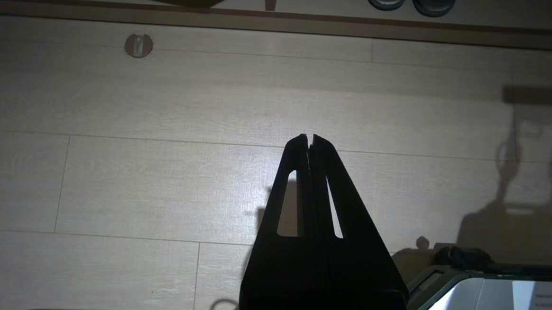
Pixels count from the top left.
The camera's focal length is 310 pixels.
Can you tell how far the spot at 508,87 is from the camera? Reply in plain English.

Estimated at 64.6 centimetres.

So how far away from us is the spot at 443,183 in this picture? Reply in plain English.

I'd say 61.8 centimetres.

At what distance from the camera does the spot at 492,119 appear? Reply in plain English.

The spot at 492,119 sits about 63.7 centimetres away.

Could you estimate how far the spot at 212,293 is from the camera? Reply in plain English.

Close to 58.9 centimetres.

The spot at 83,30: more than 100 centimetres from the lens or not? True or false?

False

